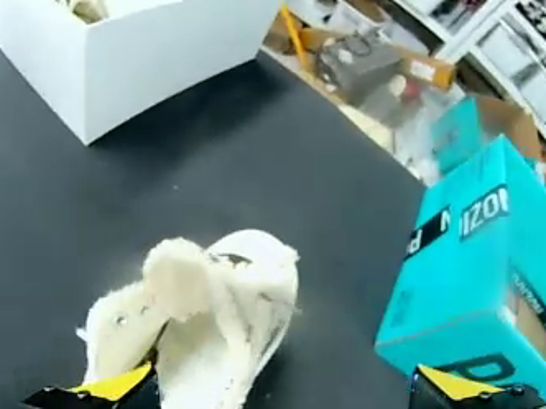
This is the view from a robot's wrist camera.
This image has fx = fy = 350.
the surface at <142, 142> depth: 34.9cm
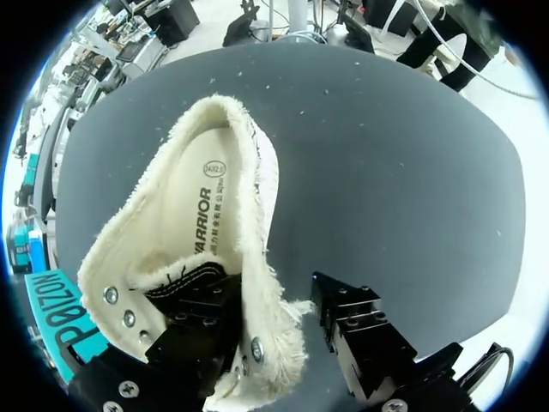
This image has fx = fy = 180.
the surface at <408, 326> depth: 12.0cm
